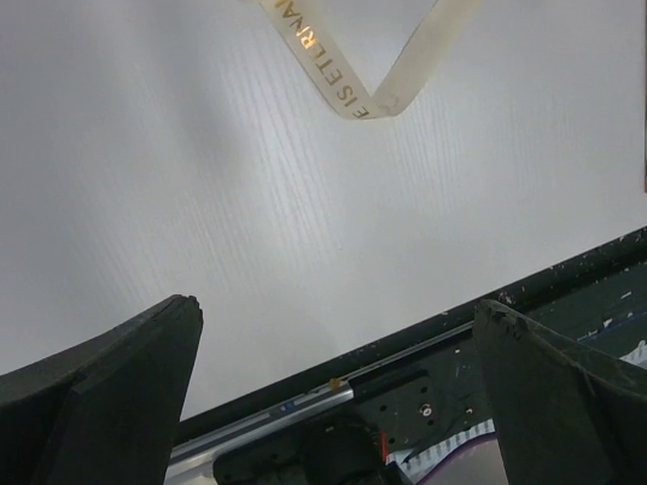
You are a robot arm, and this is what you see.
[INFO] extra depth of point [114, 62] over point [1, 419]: 213 mm
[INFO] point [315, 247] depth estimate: 351 mm
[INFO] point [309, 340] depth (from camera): 376 mm
